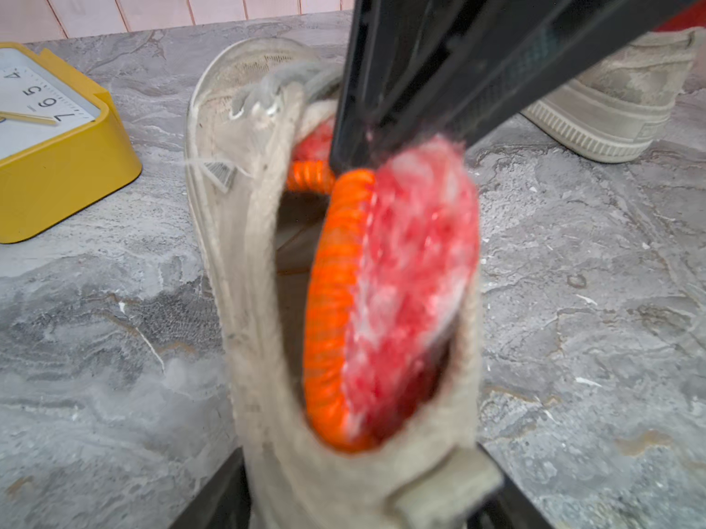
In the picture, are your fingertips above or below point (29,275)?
In the picture, the fingertips are below point (29,275).
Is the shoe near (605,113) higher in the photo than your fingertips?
Yes.
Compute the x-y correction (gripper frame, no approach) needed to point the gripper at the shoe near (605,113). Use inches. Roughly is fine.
It's 8 in to the right and 4 in up.
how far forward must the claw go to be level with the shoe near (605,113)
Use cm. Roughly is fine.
Roughly 22 cm.
